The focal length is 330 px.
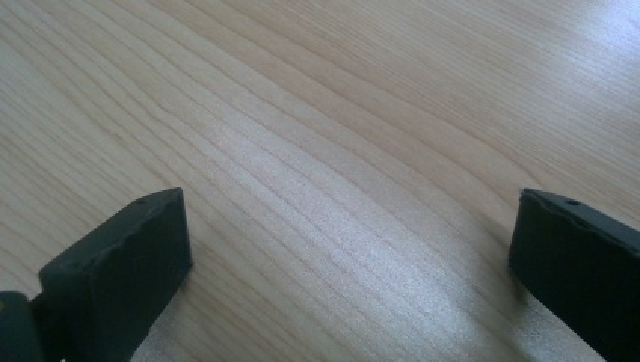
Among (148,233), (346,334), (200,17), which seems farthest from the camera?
(200,17)

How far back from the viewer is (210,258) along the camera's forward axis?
97 mm

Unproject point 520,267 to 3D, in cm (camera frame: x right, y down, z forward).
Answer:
(5.4, 2.4, 8.8)

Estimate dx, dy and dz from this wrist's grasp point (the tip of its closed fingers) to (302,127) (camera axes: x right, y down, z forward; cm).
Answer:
(-1.5, -2.5, 0.5)

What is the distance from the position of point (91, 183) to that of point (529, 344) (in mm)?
140

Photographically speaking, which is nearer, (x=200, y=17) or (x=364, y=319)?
(x=364, y=319)

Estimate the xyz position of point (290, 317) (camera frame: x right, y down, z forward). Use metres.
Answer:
(-0.008, 0.038, 0.090)

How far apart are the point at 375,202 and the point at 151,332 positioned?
7.4cm

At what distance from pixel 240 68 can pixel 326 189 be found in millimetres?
62

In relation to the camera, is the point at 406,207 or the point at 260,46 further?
the point at 260,46

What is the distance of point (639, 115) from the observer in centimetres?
11.9

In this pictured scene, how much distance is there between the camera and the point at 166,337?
88 millimetres

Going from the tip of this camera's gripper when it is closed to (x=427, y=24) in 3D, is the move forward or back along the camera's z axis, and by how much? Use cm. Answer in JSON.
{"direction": "forward", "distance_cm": 2.8}

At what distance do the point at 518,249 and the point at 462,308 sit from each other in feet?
0.075

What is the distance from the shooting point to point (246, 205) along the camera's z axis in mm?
104

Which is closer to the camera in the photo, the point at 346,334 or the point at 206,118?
the point at 346,334

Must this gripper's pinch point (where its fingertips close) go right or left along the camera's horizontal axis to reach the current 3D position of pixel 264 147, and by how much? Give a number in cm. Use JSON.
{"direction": "left", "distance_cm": 2.8}

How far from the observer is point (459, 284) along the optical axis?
9.4cm

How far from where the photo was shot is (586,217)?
0.065 m

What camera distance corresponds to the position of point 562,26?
5.51 inches

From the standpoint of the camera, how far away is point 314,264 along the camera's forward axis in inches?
3.78

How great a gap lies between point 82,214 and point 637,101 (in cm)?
19.8

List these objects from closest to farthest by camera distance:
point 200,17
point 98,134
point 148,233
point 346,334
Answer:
point 148,233 < point 346,334 < point 98,134 < point 200,17

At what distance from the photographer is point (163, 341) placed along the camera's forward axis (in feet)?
0.286

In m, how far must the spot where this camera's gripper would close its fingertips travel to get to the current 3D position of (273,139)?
0.032

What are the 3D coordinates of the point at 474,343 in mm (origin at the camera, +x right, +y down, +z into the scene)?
(42, 44, 87)

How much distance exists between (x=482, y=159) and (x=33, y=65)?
175 mm
